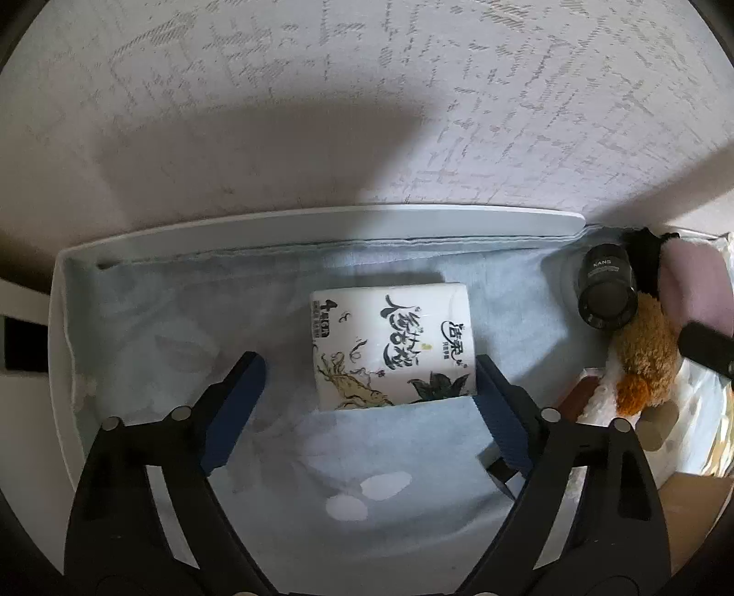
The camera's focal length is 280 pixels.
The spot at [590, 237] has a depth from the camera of 12.0 cm.
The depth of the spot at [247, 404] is 8.6 cm.
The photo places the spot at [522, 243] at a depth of 12.0 cm.
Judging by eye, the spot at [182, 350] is 10.1 cm from the camera.
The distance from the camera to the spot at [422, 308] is 9.6 cm.
